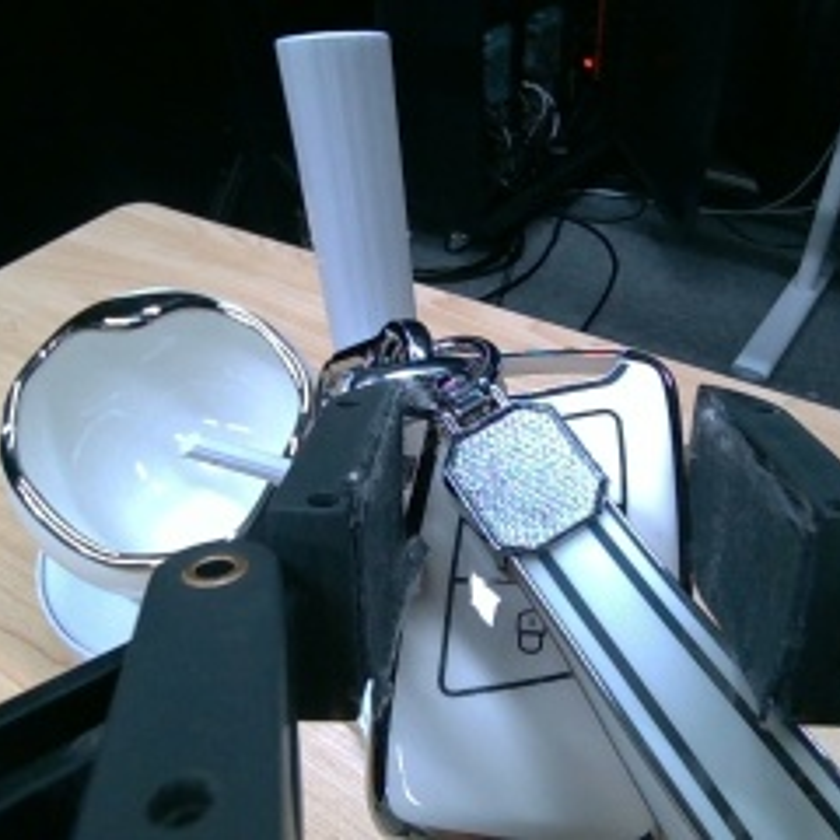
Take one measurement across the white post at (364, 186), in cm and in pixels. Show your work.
Real span: about 2.0 cm
Edges: (301, 193), (402, 183)
Span in the image = sqrt((402 - 301)^2 + (193 - 183)^2) = 101 px
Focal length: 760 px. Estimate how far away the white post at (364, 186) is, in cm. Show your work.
Depth = focal length * real span / span in the image = 760 * 2.0 / 101 = 15.0 cm
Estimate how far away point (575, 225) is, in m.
1.916
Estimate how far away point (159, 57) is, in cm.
129.8
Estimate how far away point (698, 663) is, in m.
0.082
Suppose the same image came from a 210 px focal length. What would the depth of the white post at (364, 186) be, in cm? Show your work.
Depth = focal length * real span / span in the image = 210 * 2.0 / 101 = 4.2 cm
